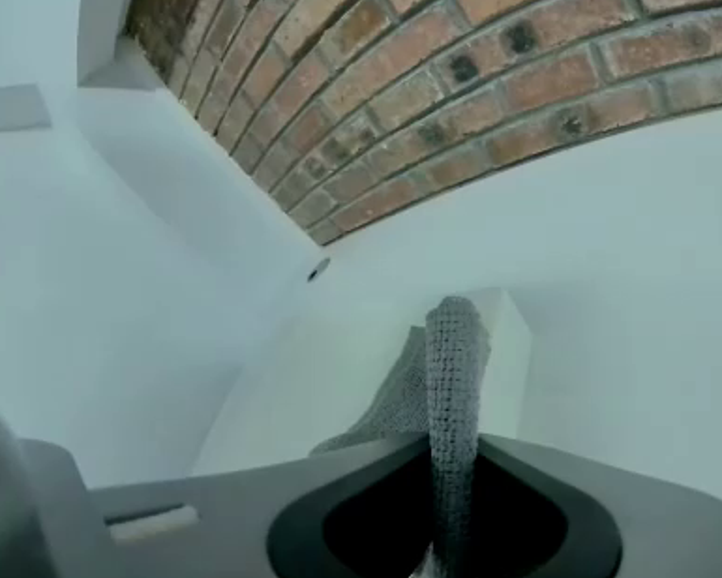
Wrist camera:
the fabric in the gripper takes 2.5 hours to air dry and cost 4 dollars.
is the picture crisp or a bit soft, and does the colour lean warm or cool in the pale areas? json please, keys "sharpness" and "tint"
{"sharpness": "a bit soft", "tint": "cool"}
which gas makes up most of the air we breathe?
nitrogen
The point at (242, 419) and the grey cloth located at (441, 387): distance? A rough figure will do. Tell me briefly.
~46 cm
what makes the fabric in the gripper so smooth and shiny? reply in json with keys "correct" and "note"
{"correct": false, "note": "the fabric isn't smooth and shiny, it has a rough, matte woven texture"}
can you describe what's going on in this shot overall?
a gripper at the bottom of the view has a piece of cloth between its jaws. behind it are plain pale surfaces and a white boxy shape. a stretch of brickwork curves across the top.
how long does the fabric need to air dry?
2.5 hours
